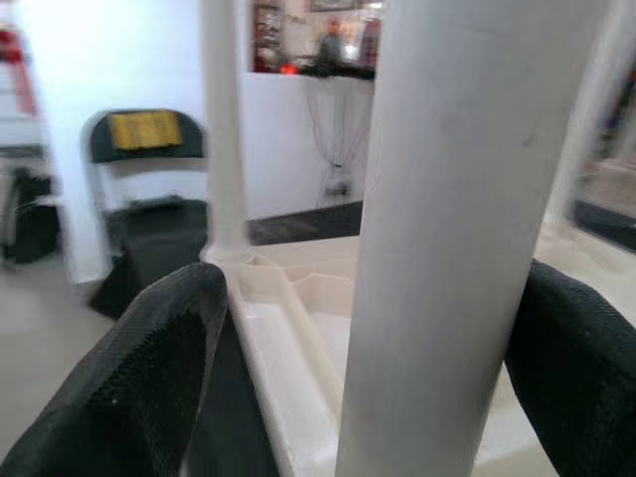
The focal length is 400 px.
The camera is separated from the leg @ [448, 229] by 6.6 cm.
Measured point to point, the leg @ [448, 229] and the point at [497, 259] are 1.1 cm apart.
From the lens, the point at [444, 453] is about 8.0 cm away.
The actual distance between the point at [387, 103] and the point at [461, 385] is close to 5.2 cm.
The camera depth at the point at [478, 245] is 6.7 cm.
